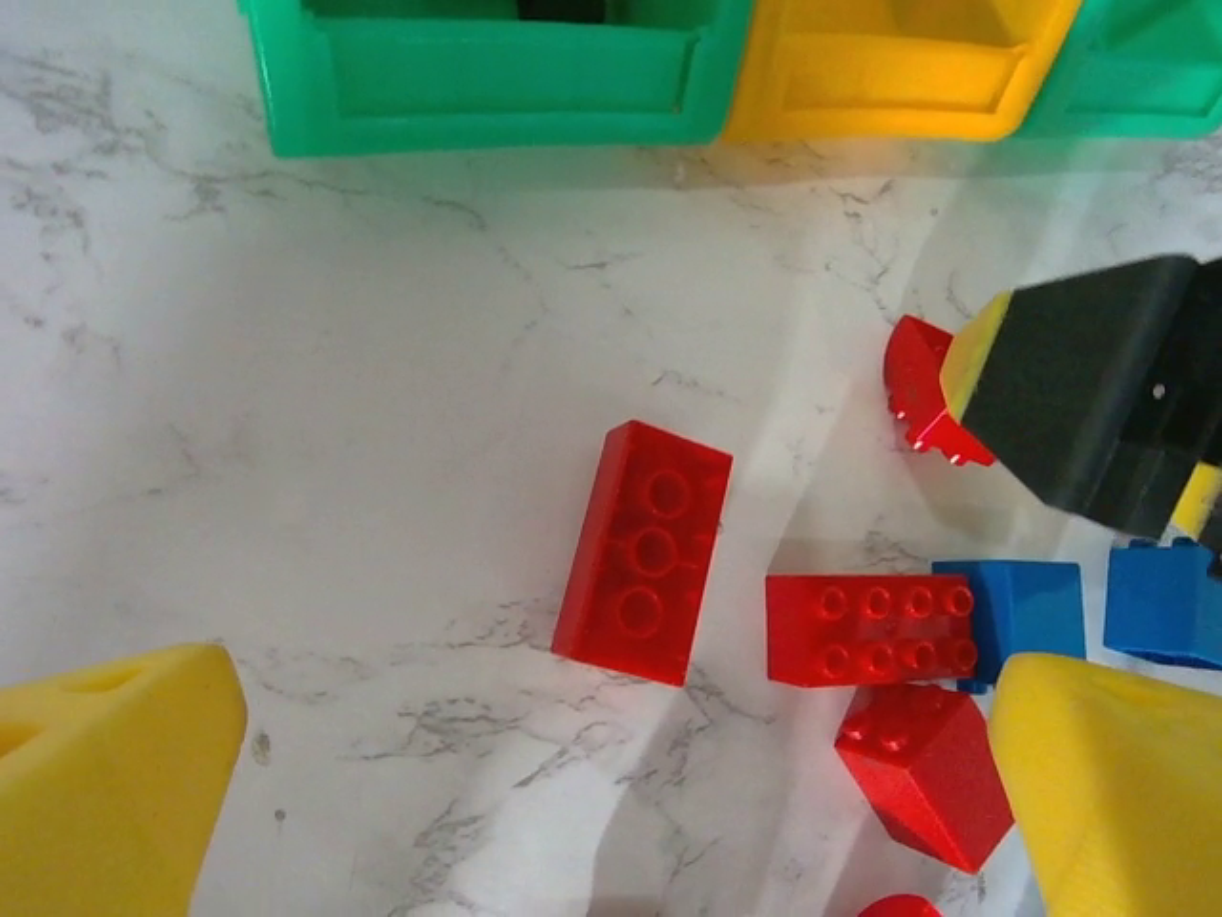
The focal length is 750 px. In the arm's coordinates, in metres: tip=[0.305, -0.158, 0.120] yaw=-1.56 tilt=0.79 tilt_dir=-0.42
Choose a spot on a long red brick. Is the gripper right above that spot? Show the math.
Long red brick: at (644, 551)
Where the gripper would land: (451, 638)
Gap right in the picture ~ 0.045 m
Gap up in the picture ~ 0.024 m
Picture right, in the arm's axes = (cos(yaw), sin(yaw)) = (cos(-1.56), sin(-1.56)) = (0.011, -1.000)
Picture up, in the arm's axes = (-sin(yaw), cos(yaw)) = (1.000, 0.011)
Move = gap right * picture right + gap up * picture up = 0.045 * (0.011, -1.000) + 0.024 * (1.000, 0.011) = (0.024, -0.045) m
Goal = tip + move = (0.305, -0.158) + (0.024, -0.045) = (0.329, -0.203) m
Distance to move = sqrt(0.024**2 + (-0.045)**2) = 0.051 m
Lined up (within 0.02 m)? 0.051 >= 0.02, so no
